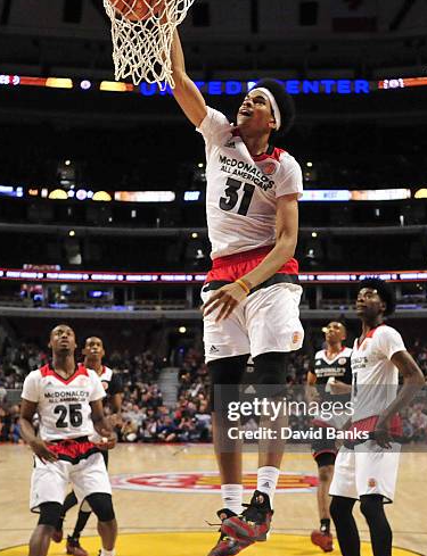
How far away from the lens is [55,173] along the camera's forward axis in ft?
153

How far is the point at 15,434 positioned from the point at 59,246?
69.0 ft

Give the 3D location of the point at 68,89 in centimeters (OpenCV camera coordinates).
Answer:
(-784, -1025, 4586)

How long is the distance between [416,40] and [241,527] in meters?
45.3

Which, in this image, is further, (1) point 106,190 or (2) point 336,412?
(1) point 106,190

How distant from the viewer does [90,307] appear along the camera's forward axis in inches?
1707

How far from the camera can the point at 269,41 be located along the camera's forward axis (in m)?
44.3

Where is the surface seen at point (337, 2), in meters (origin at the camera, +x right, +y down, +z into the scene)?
(6.55, -14.53, 44.37)

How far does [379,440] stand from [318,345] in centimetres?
3545

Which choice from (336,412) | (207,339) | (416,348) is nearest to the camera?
(207,339)

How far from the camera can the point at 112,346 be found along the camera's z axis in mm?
45519

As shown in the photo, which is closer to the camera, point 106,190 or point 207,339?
point 207,339

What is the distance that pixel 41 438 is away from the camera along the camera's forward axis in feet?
23.7

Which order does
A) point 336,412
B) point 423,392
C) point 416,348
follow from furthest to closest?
point 416,348
point 423,392
point 336,412

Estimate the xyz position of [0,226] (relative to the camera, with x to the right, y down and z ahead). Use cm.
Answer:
(-1090, -262, 4314)

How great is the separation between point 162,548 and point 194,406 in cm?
1874

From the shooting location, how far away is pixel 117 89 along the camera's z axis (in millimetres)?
45797

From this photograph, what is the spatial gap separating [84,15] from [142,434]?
25.8m

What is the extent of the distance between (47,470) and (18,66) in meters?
42.4

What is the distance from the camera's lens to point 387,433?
6140 millimetres

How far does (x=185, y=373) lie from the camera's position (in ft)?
120

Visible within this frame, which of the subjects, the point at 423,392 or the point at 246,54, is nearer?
the point at 423,392

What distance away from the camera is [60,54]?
155 feet
